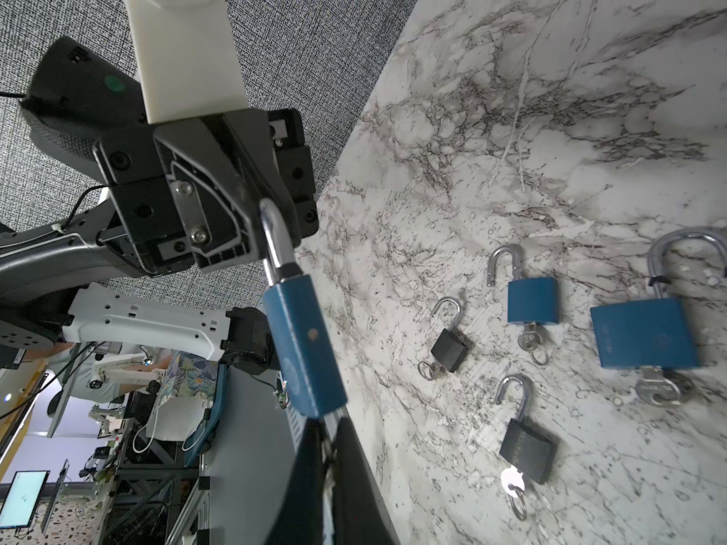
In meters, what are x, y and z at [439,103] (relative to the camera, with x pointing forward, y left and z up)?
(0.453, -0.109, 0.234)

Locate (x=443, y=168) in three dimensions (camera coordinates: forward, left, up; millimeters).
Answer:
(409, -103, 130)

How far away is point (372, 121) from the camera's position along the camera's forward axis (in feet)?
1.972

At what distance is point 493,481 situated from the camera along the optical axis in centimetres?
26.5

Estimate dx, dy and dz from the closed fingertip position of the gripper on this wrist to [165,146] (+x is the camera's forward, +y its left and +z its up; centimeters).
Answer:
(2.4, 7.3, 9.7)

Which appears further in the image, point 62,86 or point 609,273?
point 609,273

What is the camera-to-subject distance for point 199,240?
138 millimetres

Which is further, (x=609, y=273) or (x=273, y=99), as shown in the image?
(x=273, y=99)

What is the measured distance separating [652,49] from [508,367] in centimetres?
26.8

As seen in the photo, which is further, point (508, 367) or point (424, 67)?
point (424, 67)

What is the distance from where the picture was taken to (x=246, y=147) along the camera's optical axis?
112mm

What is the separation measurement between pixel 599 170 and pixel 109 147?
33.7 cm

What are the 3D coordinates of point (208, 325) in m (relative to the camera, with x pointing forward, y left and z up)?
(0.430, 0.230, -0.072)

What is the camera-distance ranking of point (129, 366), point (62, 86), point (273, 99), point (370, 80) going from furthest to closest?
1. point (129, 366)
2. point (370, 80)
3. point (273, 99)
4. point (62, 86)

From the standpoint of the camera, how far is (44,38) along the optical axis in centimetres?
43.9

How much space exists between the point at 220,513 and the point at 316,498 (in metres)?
0.778

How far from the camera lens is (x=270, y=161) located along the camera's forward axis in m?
0.109

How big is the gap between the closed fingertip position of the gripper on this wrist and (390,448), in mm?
291

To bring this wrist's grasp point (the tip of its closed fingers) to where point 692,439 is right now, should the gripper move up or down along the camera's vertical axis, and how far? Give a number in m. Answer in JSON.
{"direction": "down", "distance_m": 0.041}

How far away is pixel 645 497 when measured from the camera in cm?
20.3

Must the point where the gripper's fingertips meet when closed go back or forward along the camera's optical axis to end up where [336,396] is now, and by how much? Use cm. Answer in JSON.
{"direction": "back", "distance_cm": 1.7}

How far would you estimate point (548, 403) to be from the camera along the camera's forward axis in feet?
0.826

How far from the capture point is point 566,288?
0.865 feet

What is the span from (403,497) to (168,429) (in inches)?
31.64

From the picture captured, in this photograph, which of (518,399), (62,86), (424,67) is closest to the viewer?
(62,86)

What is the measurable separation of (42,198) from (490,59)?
0.812 meters

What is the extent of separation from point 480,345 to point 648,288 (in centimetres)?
12.6
